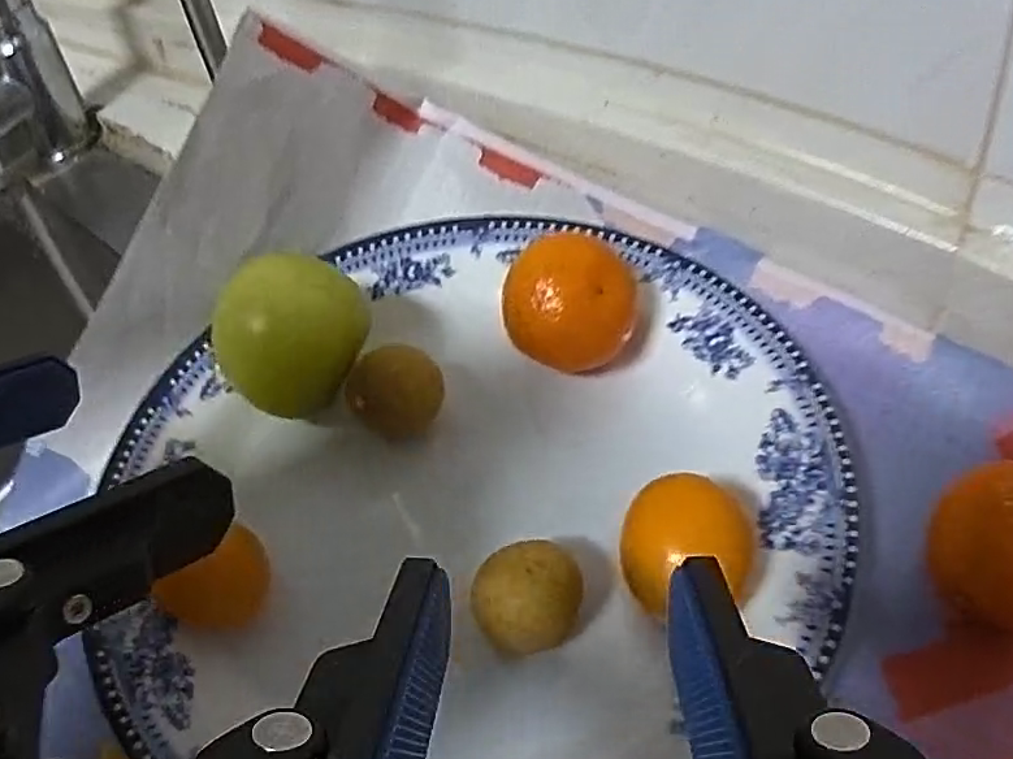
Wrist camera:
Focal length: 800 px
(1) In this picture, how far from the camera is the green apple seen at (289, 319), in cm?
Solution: 21.8 centimeters
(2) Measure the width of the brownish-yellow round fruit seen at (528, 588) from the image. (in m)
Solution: 0.027 meters
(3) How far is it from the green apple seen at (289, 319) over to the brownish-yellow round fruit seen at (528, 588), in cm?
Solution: 10.1 centimeters
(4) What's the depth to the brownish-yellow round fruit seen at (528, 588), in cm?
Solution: 18.0 centimeters
